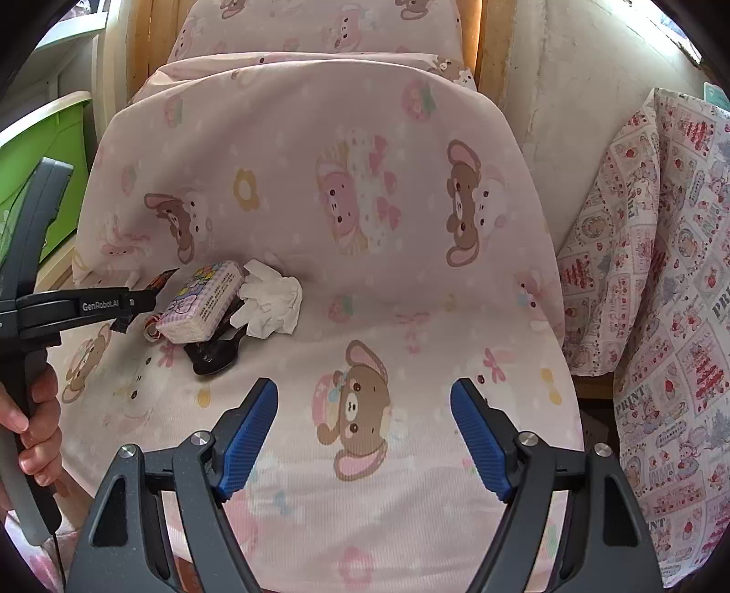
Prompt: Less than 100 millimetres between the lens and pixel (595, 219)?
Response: no

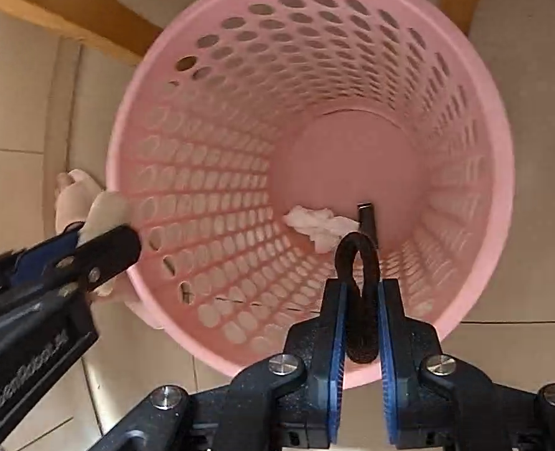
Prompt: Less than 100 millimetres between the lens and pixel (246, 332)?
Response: no

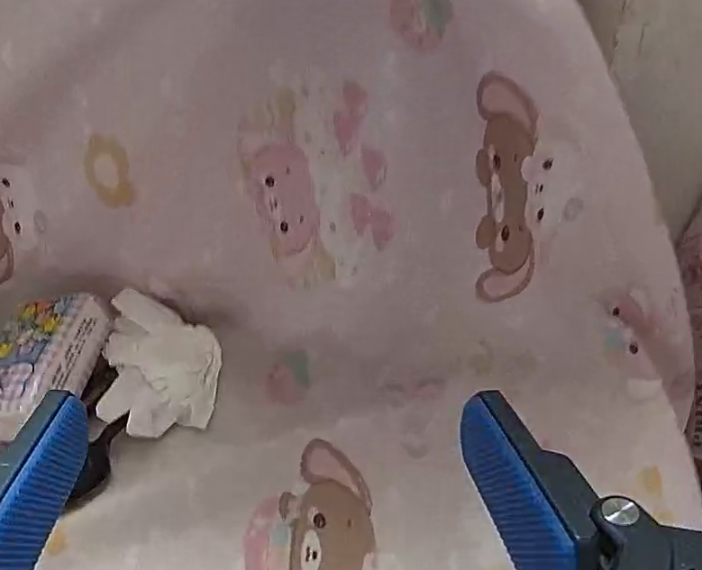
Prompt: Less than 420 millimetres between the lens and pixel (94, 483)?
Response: yes

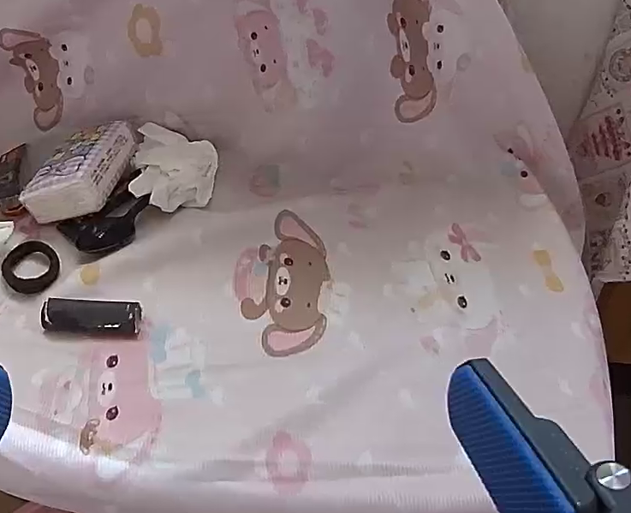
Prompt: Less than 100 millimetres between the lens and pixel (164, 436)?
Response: no

